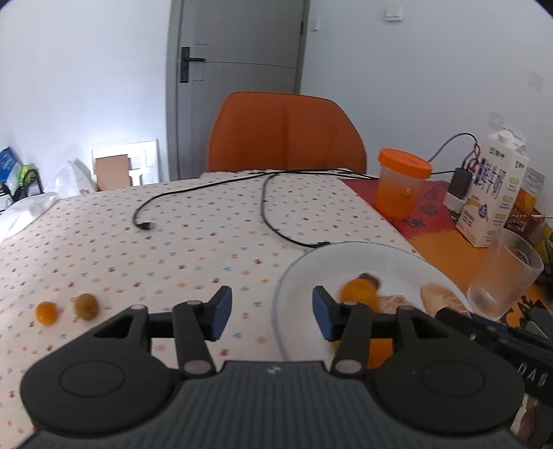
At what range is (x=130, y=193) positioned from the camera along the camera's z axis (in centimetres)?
42.0

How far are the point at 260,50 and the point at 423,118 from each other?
114.0 centimetres

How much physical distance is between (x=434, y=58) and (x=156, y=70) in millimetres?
1467

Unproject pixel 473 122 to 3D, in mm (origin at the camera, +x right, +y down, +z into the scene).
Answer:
(640, -349, 585)

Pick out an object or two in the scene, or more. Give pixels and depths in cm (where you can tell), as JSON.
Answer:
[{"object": "black cable", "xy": [203, 186]}, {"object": "small orange fruit", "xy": [47, 312]}, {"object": "olive-brown fruit", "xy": [86, 305], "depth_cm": 19.1}, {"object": "orange chair", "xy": [286, 135], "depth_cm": 73.3}, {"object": "dark fruit", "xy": [369, 278], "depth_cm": 25.1}, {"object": "white plate", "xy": [345, 257], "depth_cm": 27.6}]

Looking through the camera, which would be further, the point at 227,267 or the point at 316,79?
the point at 316,79

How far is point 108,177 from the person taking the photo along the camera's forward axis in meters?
1.40

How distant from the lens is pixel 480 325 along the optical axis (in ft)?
0.36

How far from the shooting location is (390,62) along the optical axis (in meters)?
0.84

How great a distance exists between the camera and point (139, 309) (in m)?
0.09

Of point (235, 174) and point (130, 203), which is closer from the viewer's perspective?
point (130, 203)

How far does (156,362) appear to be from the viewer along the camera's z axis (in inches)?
2.24

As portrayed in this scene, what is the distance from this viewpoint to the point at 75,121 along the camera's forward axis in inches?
45.78

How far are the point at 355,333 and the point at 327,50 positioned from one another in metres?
1.60

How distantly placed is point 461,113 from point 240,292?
0.88 m

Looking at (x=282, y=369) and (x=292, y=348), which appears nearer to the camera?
(x=282, y=369)

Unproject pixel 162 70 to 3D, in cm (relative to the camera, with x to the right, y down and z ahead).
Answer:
(-67.8, -97.9, 123.4)

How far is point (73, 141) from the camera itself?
1221 mm
